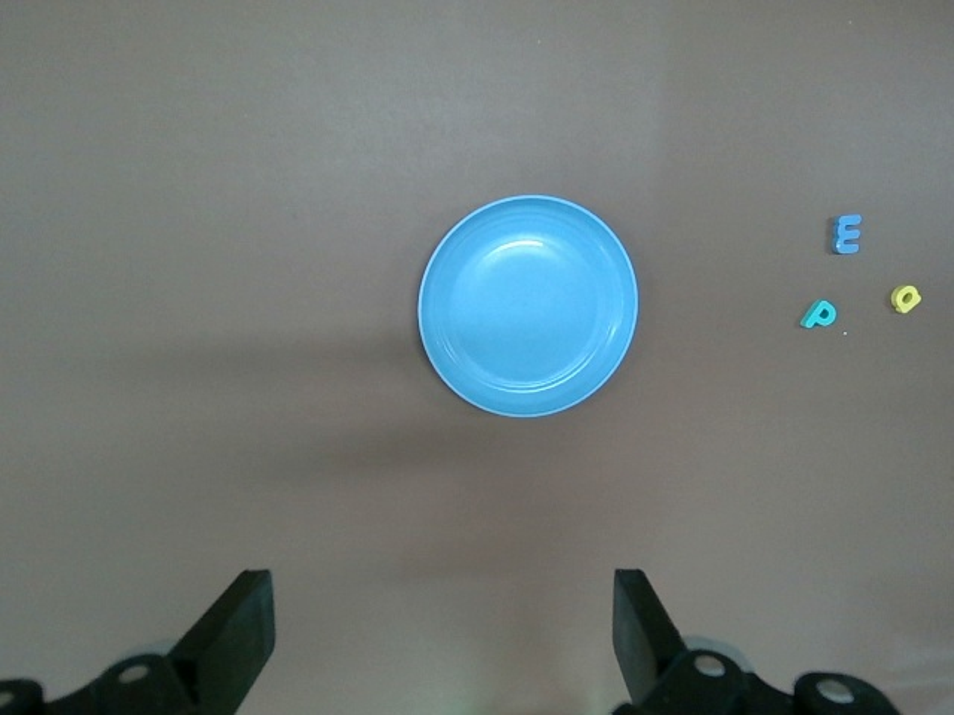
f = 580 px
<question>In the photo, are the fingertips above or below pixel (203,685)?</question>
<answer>above</answer>
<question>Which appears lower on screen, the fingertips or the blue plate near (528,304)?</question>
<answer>the fingertips</answer>
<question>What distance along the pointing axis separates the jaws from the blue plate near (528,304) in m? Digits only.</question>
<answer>0.374</answer>
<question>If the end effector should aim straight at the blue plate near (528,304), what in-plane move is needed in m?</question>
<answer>0.052 right / 0.084 up</answer>
